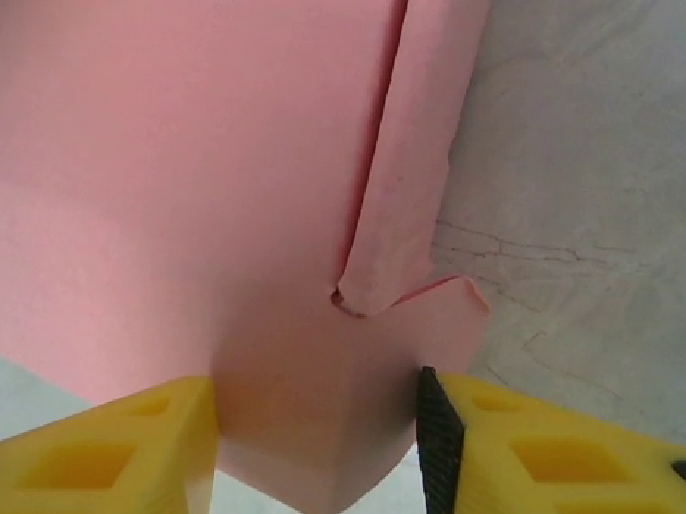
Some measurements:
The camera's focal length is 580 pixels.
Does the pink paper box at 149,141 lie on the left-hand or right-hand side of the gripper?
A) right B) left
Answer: B
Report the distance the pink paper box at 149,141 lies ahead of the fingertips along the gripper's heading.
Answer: 2.0 centimeters
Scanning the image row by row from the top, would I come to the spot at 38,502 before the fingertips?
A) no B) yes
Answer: A
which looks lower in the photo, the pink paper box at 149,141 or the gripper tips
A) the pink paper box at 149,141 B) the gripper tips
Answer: B
